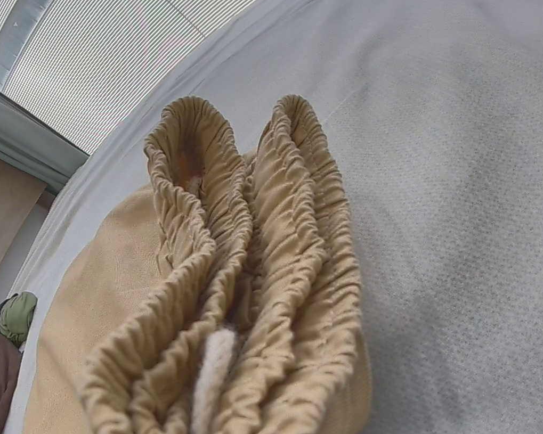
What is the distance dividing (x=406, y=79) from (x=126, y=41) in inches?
47.69

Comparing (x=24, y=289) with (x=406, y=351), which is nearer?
(x=406, y=351)

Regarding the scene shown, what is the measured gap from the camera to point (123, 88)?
1.058 m

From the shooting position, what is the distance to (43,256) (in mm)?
502

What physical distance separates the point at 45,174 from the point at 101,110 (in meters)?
0.413

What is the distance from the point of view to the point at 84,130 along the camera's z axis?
109.8cm

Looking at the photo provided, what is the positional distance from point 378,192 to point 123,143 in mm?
591

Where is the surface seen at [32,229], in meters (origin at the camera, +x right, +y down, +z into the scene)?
(-1.036, 0.002, 0.935)

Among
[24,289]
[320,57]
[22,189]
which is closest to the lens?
[320,57]

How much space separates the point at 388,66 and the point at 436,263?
0.124 m

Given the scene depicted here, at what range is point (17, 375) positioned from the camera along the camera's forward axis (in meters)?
0.247

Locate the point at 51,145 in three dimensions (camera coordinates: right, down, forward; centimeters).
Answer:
(-95.4, -38.0, 100.7)

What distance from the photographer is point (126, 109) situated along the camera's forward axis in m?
1.113

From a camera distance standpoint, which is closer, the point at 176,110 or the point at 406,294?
the point at 406,294

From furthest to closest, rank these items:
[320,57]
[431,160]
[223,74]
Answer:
[223,74], [320,57], [431,160]

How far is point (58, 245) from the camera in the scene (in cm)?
45.9

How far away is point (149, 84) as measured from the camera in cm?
108.3

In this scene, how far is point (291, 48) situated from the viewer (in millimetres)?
270

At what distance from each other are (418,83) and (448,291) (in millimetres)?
105

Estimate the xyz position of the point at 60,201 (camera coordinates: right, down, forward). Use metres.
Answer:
(-0.800, -0.099, 0.881)

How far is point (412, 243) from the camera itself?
90 millimetres

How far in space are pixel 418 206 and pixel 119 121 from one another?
1.337m

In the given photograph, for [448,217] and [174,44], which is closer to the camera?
[448,217]
